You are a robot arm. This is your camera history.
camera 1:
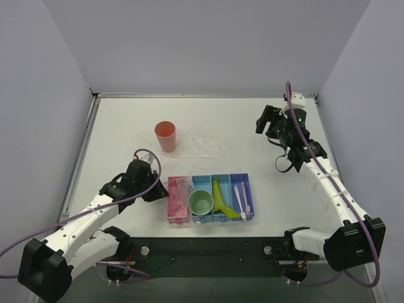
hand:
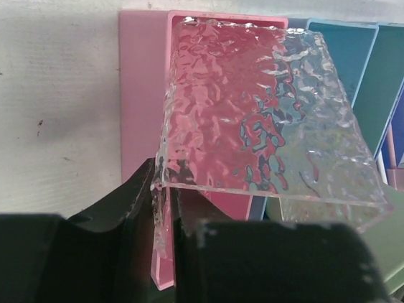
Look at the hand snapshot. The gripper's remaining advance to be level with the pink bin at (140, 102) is 3.7 cm.
